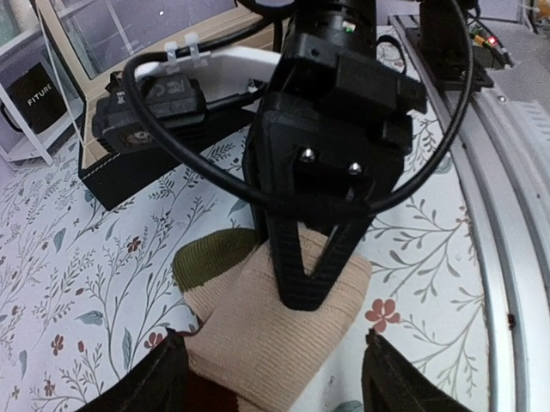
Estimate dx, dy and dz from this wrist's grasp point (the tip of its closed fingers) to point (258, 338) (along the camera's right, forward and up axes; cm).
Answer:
(-0.6, 0.7, 0.1)

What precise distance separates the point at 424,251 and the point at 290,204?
11.3 cm

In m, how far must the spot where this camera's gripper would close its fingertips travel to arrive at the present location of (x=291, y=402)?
0.031

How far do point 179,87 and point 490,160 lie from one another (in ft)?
0.706

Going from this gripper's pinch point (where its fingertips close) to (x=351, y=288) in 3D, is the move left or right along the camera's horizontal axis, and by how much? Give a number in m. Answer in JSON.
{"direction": "right", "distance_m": 0.035}

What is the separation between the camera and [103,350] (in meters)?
0.155

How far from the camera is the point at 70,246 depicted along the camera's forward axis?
0.232 meters

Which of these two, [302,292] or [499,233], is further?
[499,233]

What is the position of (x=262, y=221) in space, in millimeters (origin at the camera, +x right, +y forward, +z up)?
(-5, 144, -9)

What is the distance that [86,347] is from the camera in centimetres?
15.9

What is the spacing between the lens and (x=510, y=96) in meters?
0.219

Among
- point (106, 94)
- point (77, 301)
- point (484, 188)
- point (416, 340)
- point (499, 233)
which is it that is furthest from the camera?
point (106, 94)

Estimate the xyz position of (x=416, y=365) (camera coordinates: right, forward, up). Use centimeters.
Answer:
(6.8, 11.3, -7.8)

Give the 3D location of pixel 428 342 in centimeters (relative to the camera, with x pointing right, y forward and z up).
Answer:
(7.6, 11.8, -6.9)

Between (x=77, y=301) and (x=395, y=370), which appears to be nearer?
(x=395, y=370)

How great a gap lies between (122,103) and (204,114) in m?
0.037

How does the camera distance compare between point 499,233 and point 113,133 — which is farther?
point 499,233

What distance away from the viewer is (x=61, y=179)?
13.03 inches

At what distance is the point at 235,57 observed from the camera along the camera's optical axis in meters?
0.118

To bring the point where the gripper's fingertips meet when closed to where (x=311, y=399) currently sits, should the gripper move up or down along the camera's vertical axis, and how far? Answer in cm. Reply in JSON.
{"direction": "down", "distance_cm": 4.2}

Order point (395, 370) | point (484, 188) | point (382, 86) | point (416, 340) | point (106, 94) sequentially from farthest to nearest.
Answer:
point (106, 94) → point (484, 188) → point (416, 340) → point (382, 86) → point (395, 370)

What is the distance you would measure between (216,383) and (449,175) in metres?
0.191

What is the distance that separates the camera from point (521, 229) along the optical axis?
0.138m

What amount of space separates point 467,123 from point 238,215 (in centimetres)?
21.0

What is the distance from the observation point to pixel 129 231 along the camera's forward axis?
0.224m

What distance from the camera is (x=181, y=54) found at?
112mm

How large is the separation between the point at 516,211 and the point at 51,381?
0.343 m
